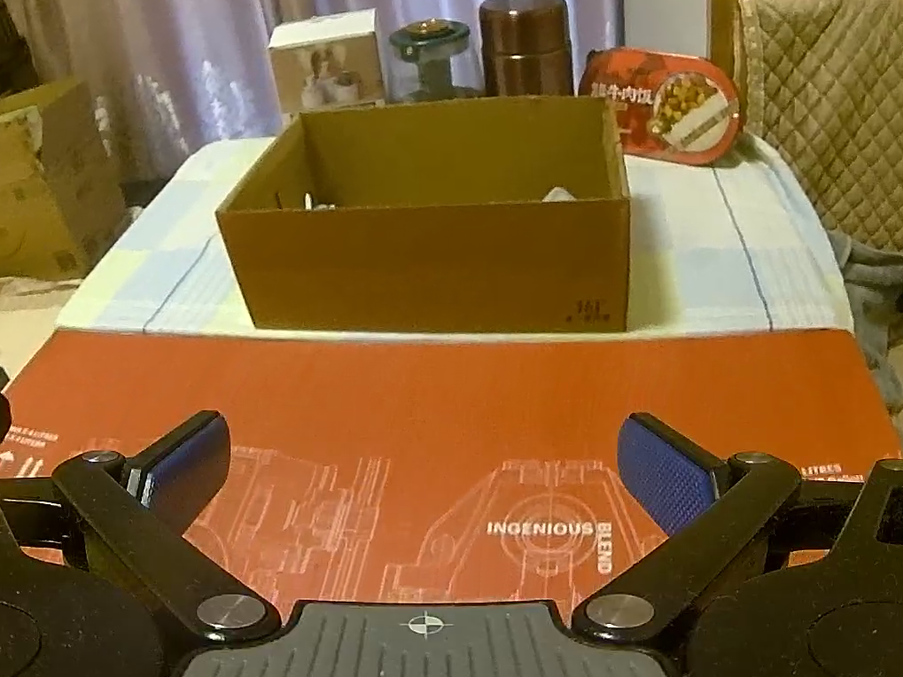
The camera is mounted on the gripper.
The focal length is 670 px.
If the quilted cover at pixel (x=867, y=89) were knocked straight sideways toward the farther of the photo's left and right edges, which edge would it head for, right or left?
left
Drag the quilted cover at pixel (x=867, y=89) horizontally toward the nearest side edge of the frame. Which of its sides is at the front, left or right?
right
